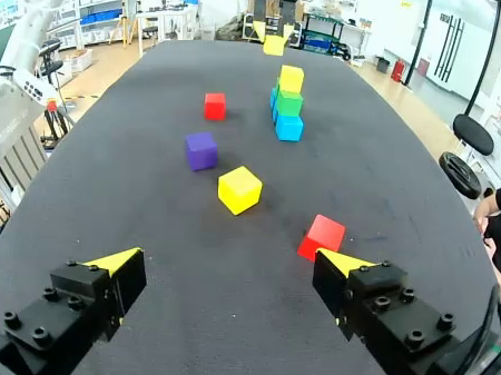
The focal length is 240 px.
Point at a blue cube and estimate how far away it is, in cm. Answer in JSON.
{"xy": [288, 127], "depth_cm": 31.7}
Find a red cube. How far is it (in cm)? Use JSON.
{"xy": [325, 234], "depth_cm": 18.5}
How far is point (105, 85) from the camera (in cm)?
218.4
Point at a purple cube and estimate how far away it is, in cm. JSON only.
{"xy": [202, 149], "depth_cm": 25.3}
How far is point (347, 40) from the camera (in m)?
3.713
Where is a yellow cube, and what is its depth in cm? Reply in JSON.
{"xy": [238, 186], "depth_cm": 21.7}
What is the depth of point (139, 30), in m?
2.057
